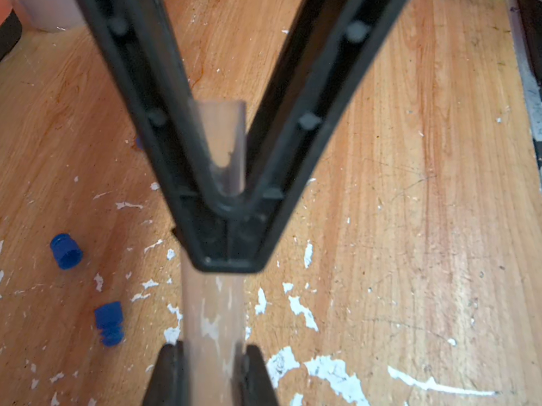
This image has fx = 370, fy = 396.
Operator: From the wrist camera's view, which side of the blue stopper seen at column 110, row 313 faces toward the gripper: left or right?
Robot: right
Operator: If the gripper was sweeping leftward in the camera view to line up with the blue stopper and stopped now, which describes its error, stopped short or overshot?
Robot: stopped short
